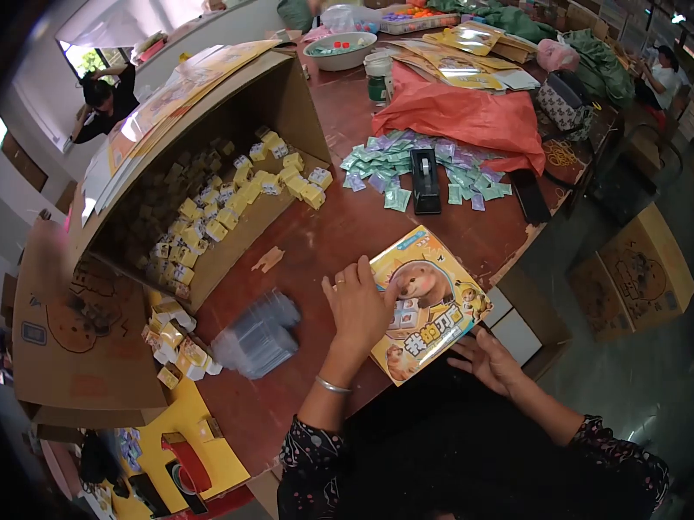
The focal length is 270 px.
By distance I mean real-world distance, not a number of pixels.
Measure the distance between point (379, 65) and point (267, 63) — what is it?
1.060ft

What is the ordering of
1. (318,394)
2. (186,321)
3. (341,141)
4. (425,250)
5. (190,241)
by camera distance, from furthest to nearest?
(341,141), (190,241), (186,321), (425,250), (318,394)

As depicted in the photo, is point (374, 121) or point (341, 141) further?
point (341, 141)

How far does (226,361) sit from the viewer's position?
485mm

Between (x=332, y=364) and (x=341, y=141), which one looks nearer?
(x=332, y=364)

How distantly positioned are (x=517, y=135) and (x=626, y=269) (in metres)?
0.694

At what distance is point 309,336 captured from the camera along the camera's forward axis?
1.660 feet

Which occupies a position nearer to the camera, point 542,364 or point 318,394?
point 318,394

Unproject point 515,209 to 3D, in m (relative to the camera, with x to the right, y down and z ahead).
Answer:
(0.387, -0.121, 0.521)

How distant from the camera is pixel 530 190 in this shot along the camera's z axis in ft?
1.737

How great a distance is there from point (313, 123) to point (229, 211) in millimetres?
296

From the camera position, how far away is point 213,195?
656mm

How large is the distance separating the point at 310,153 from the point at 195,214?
0.359m

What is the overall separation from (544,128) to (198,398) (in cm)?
123.9

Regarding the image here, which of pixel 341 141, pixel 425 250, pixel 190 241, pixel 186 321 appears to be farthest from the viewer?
pixel 341 141

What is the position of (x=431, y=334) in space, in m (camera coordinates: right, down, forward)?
(0.128, 0.114, 0.383)

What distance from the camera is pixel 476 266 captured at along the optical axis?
49.8 centimetres

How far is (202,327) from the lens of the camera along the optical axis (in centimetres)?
57.5

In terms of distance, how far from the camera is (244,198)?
639 millimetres

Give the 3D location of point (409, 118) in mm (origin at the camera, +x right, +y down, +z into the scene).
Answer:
(156, -379, 622)

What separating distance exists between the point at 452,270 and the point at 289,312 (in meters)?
0.309

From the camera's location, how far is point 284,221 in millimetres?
633

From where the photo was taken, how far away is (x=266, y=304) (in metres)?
0.499
